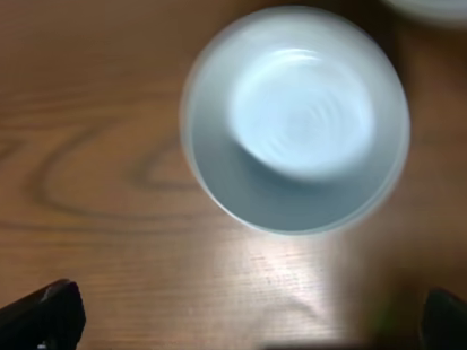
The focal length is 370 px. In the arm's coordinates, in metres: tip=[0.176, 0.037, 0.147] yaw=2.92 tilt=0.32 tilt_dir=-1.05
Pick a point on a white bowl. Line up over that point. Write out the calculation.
White bowl: pixel (296, 121)
Going straight down, the gripper lands at: (300, 188)
Offset right in the image: about -0.004 m
Offset up in the image: about 0.044 m
Image right, in the arm's axes = (cos(yaw), sin(yaw)) = (cos(2.92), sin(2.92)) = (-0.976, 0.220)
Image up, in the arm's axes = (-sin(yaw), cos(yaw)) = (-0.220, -0.976)
Move = offset right * image right + offset up * image up = -0.004 * (-0.976, 0.220) + 0.044 * (-0.220, -0.976) = (-0.006, -0.044) m
Target = tip + move = (0.176, 0.037) + (-0.006, -0.044) = (0.170, -0.007) m
Length of the move = sqrt((-0.006)^2 + (-0.044)^2) = 0.044 m
Lined up before moving (within 0.02 m)? 0.044 >= 0.02, so no
